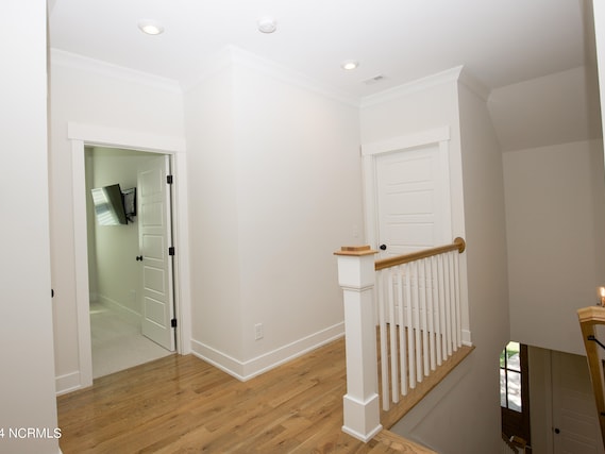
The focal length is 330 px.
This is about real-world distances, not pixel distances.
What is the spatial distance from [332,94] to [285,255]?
6.09 ft

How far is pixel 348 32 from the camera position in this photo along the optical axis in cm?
257

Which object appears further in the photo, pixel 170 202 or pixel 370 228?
pixel 370 228

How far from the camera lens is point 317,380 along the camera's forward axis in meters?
2.70

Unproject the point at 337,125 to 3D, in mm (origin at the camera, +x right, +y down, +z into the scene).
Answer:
(394, -1130, 3712)

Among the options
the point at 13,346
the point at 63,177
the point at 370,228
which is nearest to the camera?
the point at 13,346

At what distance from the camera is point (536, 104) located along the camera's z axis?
3.74 meters

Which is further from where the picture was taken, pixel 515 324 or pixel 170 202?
pixel 515 324

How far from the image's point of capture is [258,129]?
290cm

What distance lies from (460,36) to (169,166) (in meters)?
2.85

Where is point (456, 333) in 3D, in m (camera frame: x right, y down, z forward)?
(1.49, 1.03, 3.19)

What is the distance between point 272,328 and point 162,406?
39.9 inches

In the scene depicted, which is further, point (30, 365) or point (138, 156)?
point (138, 156)

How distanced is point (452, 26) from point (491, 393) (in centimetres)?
374

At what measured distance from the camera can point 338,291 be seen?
366 centimetres

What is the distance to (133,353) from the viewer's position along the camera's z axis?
11.2ft

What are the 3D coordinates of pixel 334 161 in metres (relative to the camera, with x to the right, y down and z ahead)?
(0.35, -0.73, 3.65)

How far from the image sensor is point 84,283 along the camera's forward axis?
2.77 metres

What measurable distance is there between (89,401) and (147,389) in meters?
0.39

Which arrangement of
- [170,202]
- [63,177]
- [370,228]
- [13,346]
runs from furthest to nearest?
[370,228], [170,202], [63,177], [13,346]

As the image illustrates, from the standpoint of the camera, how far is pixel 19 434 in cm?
145

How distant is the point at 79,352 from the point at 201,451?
1.49 m

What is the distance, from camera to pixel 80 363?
2699mm
